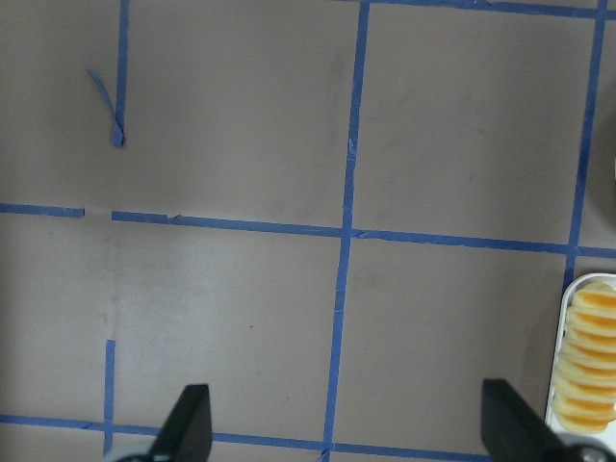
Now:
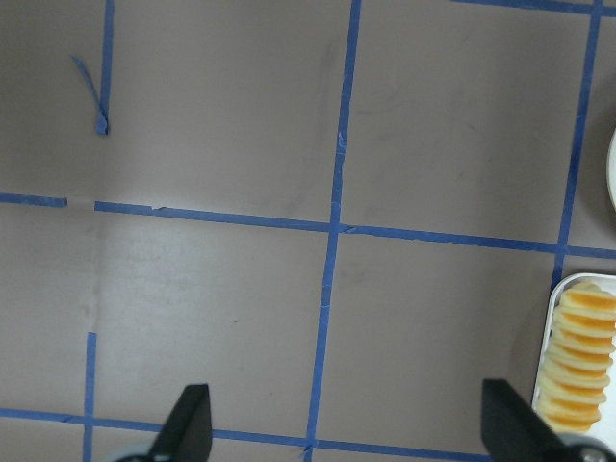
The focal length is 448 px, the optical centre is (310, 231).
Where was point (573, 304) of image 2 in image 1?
[585, 304]
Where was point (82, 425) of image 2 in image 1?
[102, 432]
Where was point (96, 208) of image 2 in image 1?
[113, 217]
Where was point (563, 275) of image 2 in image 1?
[575, 276]
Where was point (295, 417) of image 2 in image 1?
[312, 420]
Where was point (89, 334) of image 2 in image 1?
[108, 342]
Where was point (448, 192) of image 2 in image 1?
[458, 196]
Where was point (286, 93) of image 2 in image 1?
[297, 102]
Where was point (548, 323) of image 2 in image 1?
[561, 324]
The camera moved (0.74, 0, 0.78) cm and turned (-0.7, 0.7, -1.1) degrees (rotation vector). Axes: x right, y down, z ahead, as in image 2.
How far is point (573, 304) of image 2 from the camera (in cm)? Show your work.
Same point in image 1: (585, 304)
Lens distortion: small
Corrected for the turn = (585, 304) rotated by (0.7, -0.7, 1.1) degrees = (576, 303)
Disparity in x = 576 - 573 = 3 px, too small to triangulate
Depth ≈ 43.7 cm
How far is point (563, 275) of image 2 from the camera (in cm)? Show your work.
Same point in image 1: (575, 276)
Lens distortion: small
Corrected for the turn = (575, 276) rotated by (0.7, -0.7, 1.1) degrees = (566, 275)
Disparity in x = 566 - 563 = 3 px, too small to triangulate
Depth ≈ 46.8 cm
